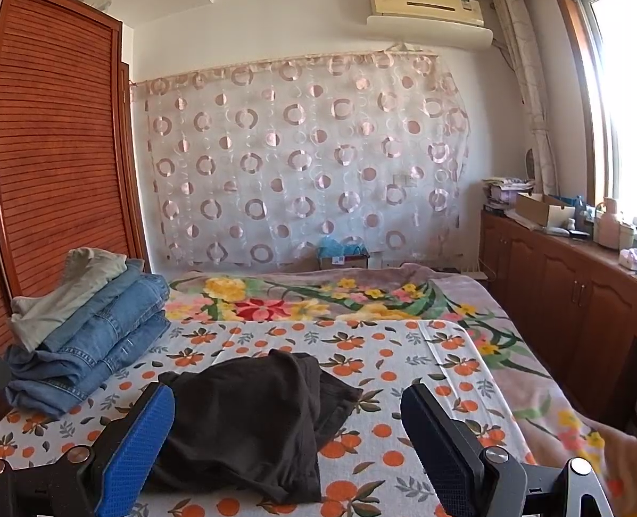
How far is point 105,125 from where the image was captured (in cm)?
110.6

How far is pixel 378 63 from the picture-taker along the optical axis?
1.950 m

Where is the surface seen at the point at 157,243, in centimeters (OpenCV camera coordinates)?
(-122.0, -13.8, 227.5)

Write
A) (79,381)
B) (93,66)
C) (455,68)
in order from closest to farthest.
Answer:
(79,381)
(93,66)
(455,68)

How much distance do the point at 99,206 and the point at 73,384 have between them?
1040 mm

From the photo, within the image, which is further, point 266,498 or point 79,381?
point 79,381

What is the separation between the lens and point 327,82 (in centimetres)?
199.9

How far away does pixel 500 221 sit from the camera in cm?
190.5

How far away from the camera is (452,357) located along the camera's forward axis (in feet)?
1.305

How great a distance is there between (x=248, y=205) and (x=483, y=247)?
1.695m

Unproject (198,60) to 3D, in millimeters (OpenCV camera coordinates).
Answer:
(-834, -1508, 1985)

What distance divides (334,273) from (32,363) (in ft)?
4.458

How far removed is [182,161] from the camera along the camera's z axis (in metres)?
2.132

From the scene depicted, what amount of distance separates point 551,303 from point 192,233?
231.9 cm

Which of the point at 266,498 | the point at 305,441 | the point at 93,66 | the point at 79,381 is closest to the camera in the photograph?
the point at 266,498

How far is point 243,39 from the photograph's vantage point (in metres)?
1.947

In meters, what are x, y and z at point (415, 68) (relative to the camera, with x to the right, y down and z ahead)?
(0.697, -1.344, 1.941)

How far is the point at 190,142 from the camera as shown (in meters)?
2.101

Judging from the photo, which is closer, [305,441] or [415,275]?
[305,441]

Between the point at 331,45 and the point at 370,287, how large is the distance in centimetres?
172.4

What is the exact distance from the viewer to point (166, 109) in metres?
2.045

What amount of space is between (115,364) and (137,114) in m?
2.348

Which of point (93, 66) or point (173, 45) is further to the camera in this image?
point (173, 45)
